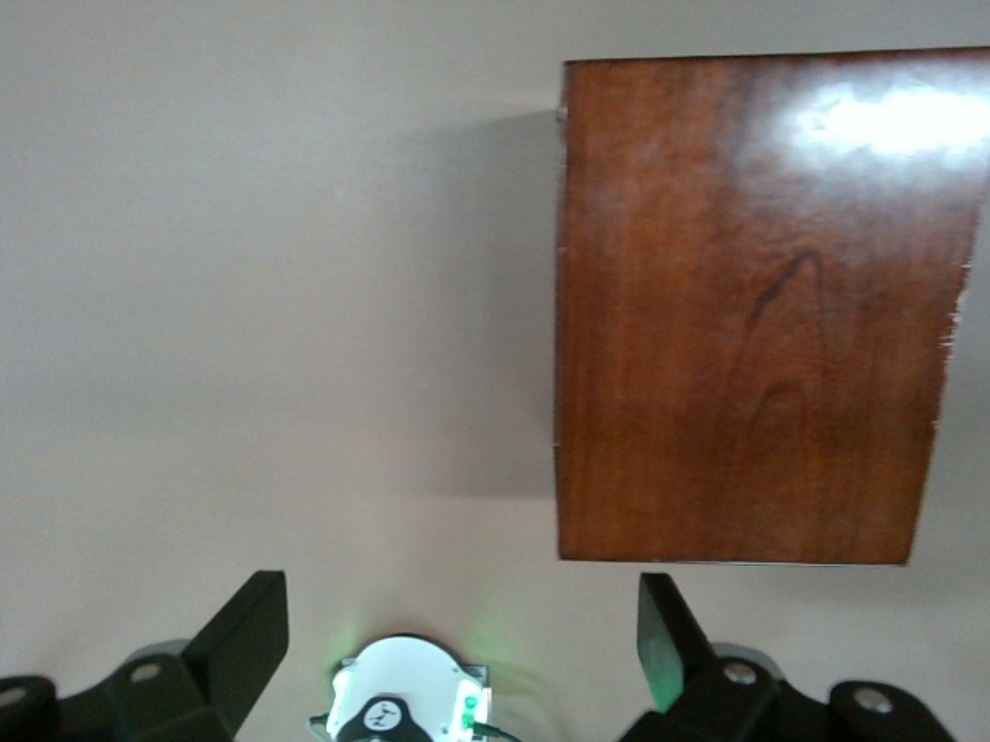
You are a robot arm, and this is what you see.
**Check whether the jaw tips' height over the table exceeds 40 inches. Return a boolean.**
False

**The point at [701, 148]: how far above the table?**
Its height is 8.4 inches.

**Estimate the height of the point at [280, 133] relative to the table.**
It's 0.0 inches up.

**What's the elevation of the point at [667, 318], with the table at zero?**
Its height is 8.4 inches.

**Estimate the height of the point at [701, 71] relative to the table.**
It's 8.4 inches up.

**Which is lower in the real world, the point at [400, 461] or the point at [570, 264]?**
The point at [400, 461] is lower.

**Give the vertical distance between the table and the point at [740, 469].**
Its height is 8.4 inches.

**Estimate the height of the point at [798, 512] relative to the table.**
It's 8.4 inches up.

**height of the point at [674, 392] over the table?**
It's 8.4 inches up.

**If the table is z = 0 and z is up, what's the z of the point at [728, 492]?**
It's 8.4 inches up.

